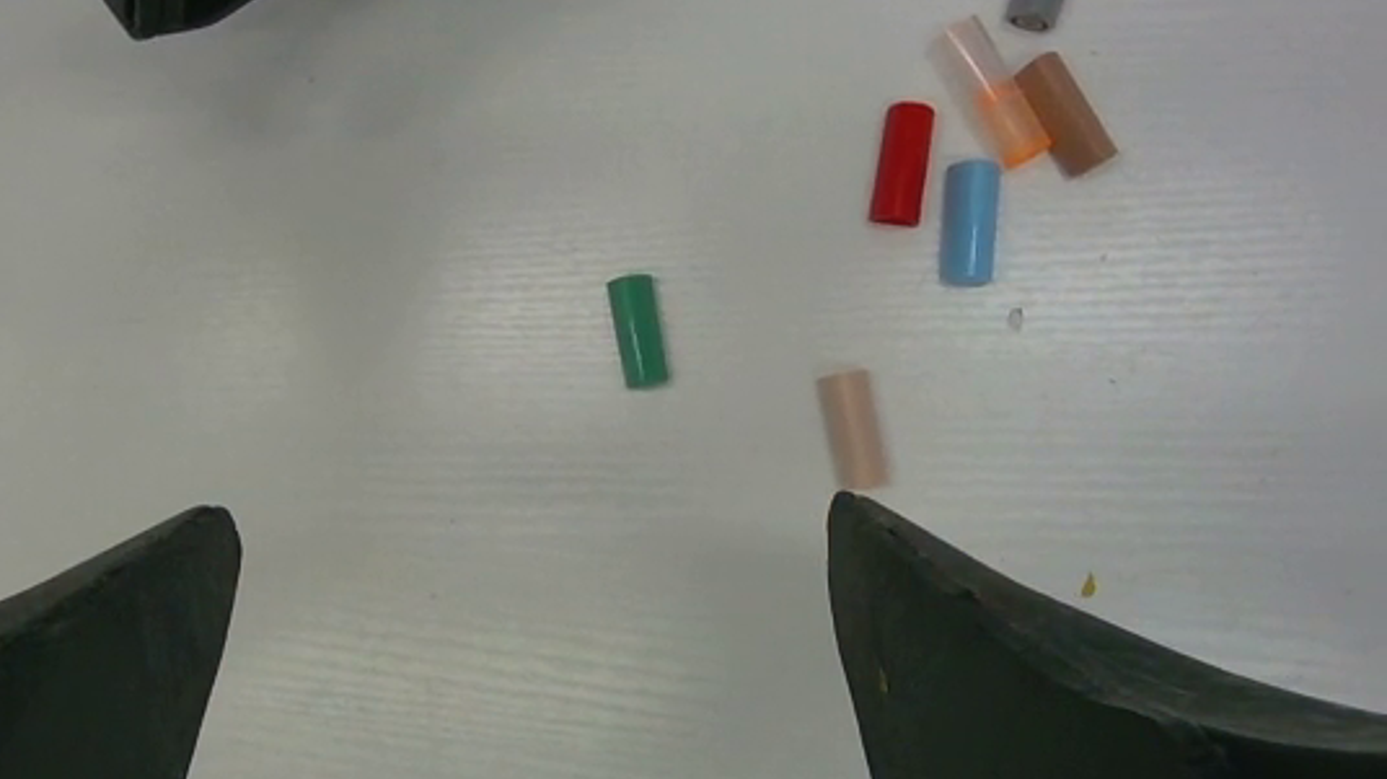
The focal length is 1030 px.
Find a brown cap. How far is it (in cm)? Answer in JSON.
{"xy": [1051, 89], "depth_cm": 25.0}
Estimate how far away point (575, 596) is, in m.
0.290
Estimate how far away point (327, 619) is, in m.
0.310
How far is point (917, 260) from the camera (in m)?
0.267
